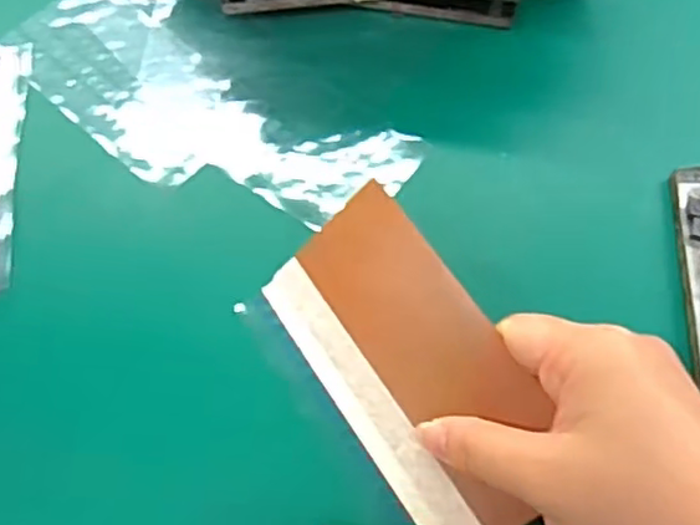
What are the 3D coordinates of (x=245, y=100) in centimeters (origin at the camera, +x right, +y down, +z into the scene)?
(-4.9, -7.6, 36.3)

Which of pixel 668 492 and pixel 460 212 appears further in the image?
pixel 460 212

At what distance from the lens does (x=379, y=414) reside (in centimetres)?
28.6

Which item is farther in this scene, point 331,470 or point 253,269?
point 253,269

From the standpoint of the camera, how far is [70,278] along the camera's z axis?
317 millimetres

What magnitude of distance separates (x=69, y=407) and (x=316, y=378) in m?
0.095

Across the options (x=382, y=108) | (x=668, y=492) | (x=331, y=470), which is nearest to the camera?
(x=668, y=492)

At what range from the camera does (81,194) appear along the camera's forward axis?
33.5cm

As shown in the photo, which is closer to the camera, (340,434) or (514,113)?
(340,434)

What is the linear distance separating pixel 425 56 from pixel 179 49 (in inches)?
4.64

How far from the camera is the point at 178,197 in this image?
13.22 inches

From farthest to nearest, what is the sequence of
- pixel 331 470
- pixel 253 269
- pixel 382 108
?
pixel 382 108, pixel 253 269, pixel 331 470

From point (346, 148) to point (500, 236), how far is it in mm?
82

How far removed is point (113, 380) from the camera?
30.0cm

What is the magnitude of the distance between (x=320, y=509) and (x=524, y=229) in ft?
0.451

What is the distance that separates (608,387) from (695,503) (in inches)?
1.55

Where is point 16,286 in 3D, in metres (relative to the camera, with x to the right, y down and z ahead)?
(-0.136, 0.010, 0.317)

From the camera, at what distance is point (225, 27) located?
1.240 feet

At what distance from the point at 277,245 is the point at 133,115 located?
99 mm

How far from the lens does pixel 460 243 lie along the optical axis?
0.309 metres

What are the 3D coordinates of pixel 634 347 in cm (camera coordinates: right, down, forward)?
(8.7, 2.6, 23.2)

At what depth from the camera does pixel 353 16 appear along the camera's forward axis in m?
0.375

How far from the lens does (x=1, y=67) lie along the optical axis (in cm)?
37.1
